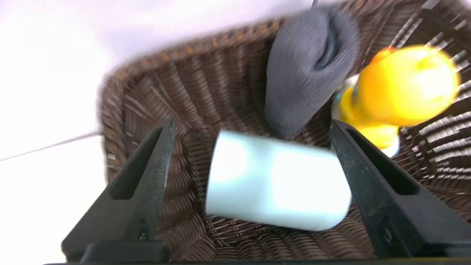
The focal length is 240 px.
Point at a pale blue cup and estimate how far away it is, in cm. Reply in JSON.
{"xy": [278, 185], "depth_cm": 17.5}
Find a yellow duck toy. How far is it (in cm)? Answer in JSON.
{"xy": [404, 91], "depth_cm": 14.8}
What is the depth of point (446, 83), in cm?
14.2
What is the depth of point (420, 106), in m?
0.15
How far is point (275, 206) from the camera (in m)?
0.18
